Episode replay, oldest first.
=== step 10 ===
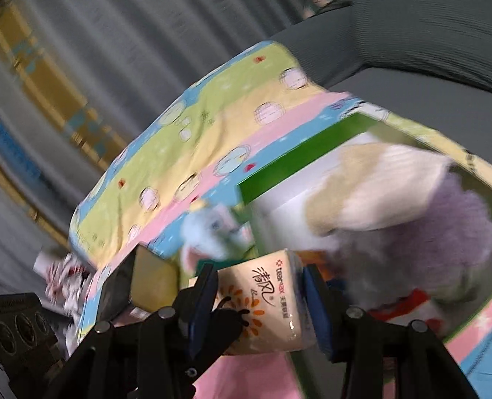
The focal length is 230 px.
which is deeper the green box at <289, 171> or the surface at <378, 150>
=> the green box at <289, 171>
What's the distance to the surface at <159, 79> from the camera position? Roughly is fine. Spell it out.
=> nine hundred two millimetres
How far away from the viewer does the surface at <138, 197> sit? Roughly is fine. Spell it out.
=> six hundred sixty-three millimetres
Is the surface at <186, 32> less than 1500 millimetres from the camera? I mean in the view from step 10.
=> yes
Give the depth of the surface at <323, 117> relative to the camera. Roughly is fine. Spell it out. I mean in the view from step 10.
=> four hundred forty-five millimetres
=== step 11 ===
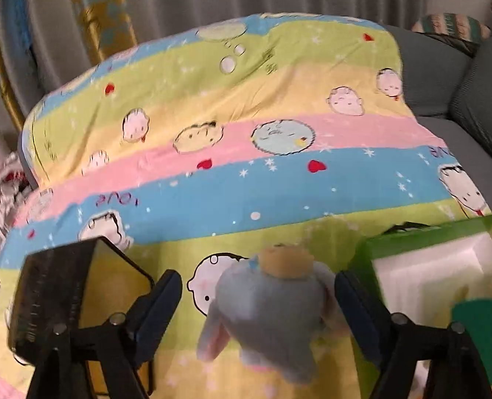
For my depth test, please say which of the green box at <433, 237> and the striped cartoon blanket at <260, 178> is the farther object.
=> the striped cartoon blanket
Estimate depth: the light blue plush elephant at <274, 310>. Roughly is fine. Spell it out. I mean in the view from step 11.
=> ninety-eight millimetres
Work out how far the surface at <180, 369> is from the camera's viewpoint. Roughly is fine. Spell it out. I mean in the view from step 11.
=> one hundred fifty-three millimetres
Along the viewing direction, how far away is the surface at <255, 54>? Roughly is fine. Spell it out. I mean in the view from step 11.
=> three hundred eighty-four millimetres
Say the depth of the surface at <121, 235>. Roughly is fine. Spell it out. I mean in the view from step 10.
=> six hundred ninety-two millimetres
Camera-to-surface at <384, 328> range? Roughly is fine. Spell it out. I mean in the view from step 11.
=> fifty-nine millimetres
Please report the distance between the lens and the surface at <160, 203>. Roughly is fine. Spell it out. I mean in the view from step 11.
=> two hundred ninety-seven millimetres
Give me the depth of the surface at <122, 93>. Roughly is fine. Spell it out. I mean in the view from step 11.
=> three hundred eighty-nine millimetres
